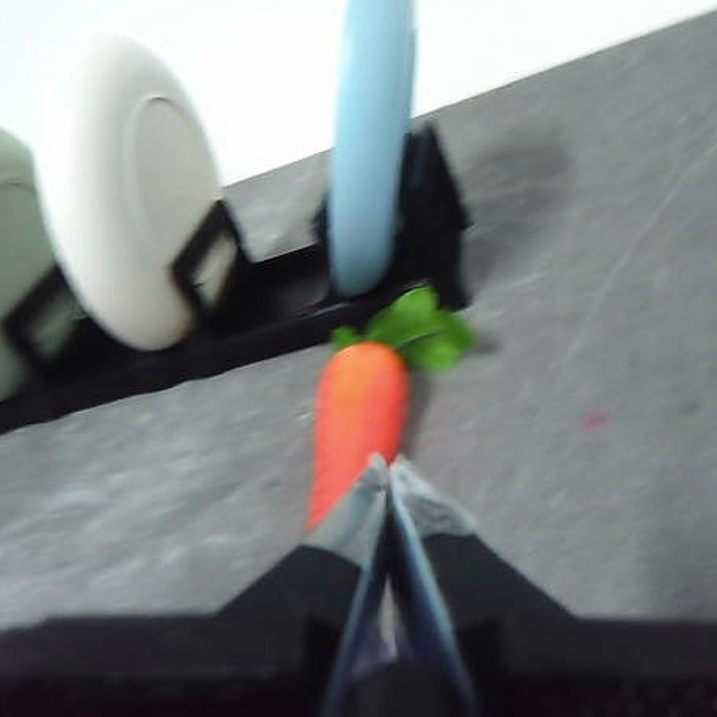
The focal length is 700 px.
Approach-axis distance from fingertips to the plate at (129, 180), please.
26.8 centimetres

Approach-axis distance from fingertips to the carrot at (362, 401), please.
17.4 centimetres

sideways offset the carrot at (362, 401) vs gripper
1.2 centimetres left

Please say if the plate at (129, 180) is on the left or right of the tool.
Left

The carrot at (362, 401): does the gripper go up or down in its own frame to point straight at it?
Down

